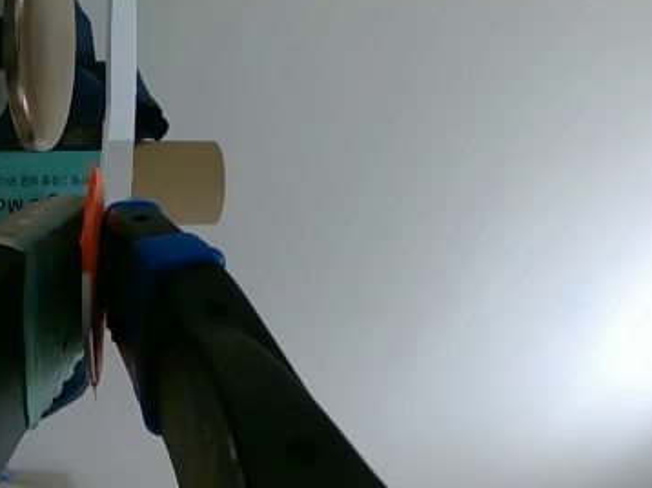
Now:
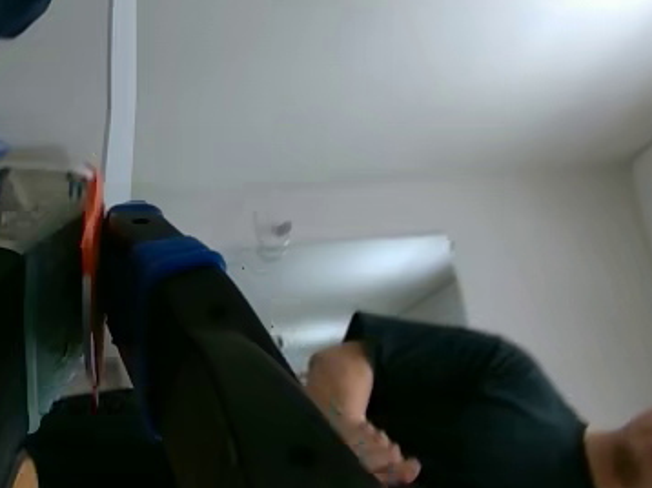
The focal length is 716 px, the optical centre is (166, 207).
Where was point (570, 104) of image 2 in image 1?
[611, 480]
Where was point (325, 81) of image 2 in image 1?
[349, 435]
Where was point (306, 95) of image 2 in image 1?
hidden
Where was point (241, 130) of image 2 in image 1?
hidden
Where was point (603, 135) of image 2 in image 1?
out of view
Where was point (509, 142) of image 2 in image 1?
out of view
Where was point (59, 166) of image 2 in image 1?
out of view
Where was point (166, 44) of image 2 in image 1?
hidden
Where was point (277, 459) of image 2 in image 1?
on the gripper
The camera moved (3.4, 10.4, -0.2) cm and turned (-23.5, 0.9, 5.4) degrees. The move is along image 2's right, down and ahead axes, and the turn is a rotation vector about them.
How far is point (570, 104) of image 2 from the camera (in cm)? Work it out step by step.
Match in image 1: (611, 480)
Lens distortion: too large to triangulate
Estimated depth ≈ 208.8 cm
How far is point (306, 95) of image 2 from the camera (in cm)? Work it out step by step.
Match in image 1: hidden, so can't triangulate
Estimated depth ≈ 201.0 cm
